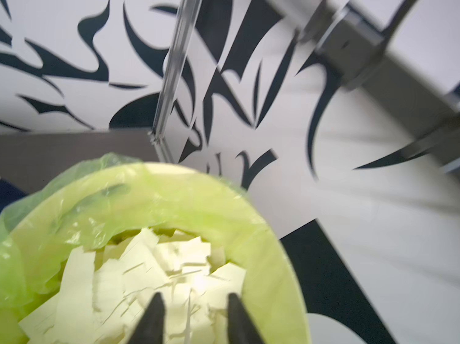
How far away along the pointing direction is the green liner located at (14, 254) from the gripper fingertips?
Answer:
~4.9 cm
Sideways move to line up with the green liner located at (14, 254), please.
Answer:
left: 13.8 cm
